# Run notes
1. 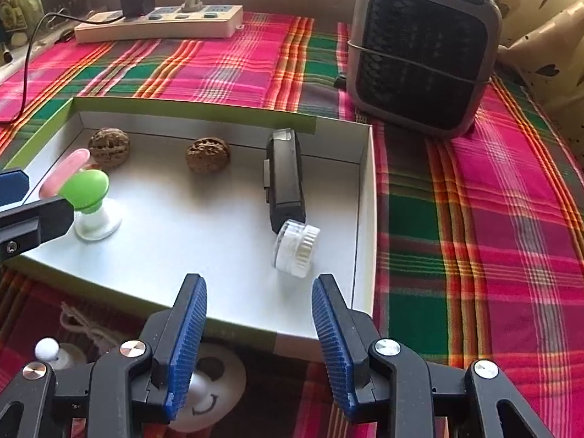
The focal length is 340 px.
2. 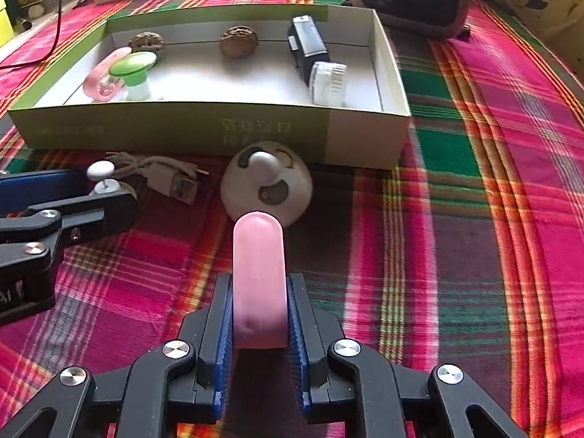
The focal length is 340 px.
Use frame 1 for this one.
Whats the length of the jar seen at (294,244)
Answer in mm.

26 mm

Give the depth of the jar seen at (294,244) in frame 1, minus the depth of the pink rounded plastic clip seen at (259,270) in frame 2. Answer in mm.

55 mm

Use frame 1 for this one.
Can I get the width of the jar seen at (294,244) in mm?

19 mm

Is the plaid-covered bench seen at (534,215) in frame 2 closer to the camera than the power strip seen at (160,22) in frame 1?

yep

